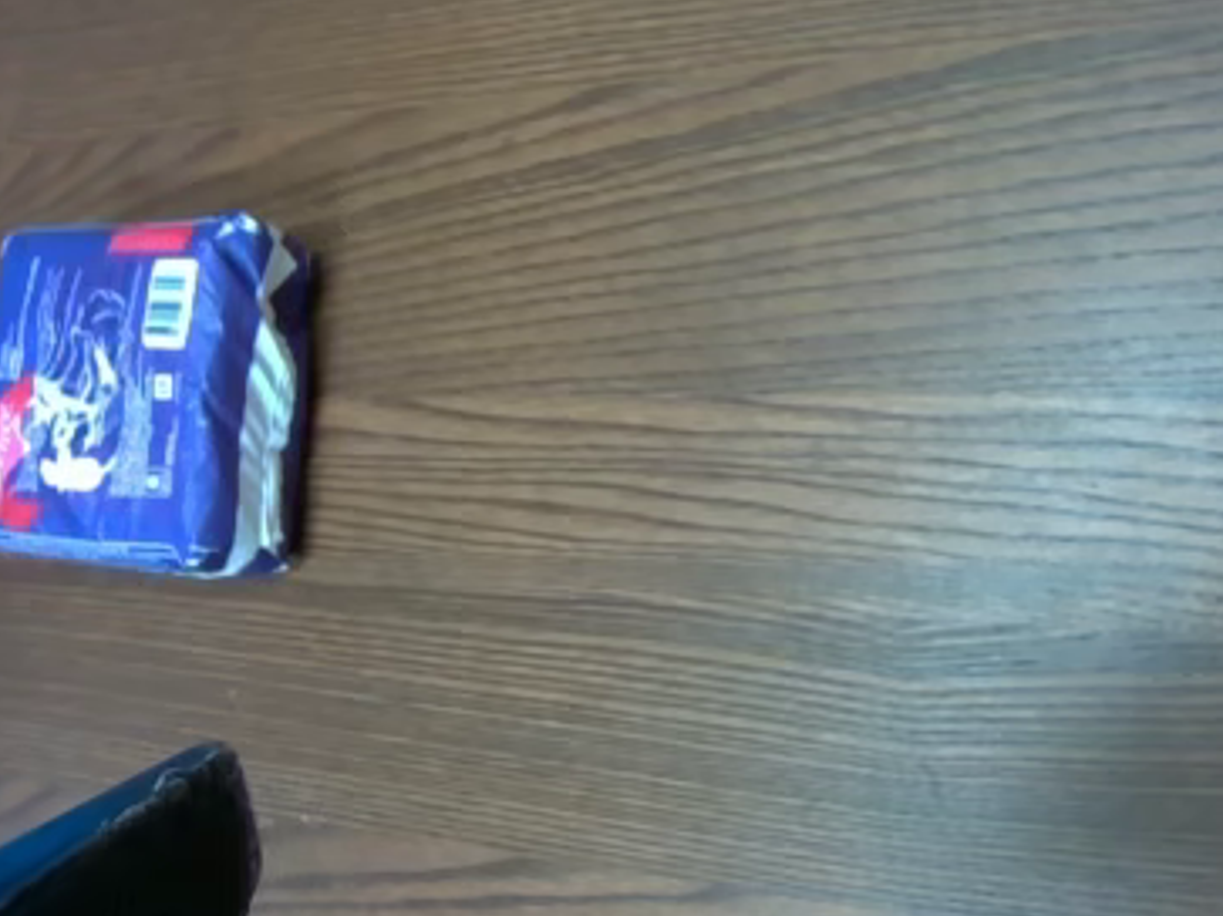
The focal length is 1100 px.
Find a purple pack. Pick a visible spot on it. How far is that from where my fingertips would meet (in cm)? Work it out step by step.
Where the fingertips would meet: at (772, 806), depth ≈ 9.5 cm
Purple pack: at (136, 422), depth ≈ 39.4 cm
Ahead = object depth − fingertip depth = 39.4 − 9.5 = 29.9 cm
Right of the fingertips ≈ -23.2 cm
Down from the fingertips ≈ -2.9 cm
Straight-line distance = √(ahead² + right² + down²) = √(29.9² + (-23.2)² + (-2.9)²) = 38.0 cm
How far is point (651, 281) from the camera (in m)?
0.40
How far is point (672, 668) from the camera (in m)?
0.38
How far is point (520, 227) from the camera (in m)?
0.42
